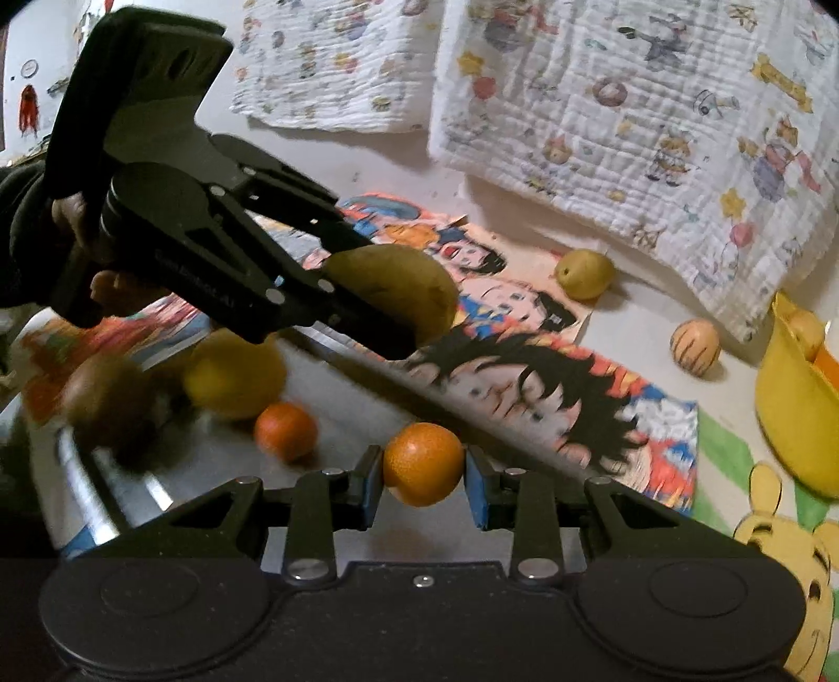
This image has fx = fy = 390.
Query: will need to grip the orange at (423, 458), how wide is it
A. 0.031 metres
B. 0.019 metres
Result: A.
Query: What distance separates the orange at (423, 458) from the camera?
A. 0.137 metres
B. 0.035 metres
C. 0.069 metres
Result: A.
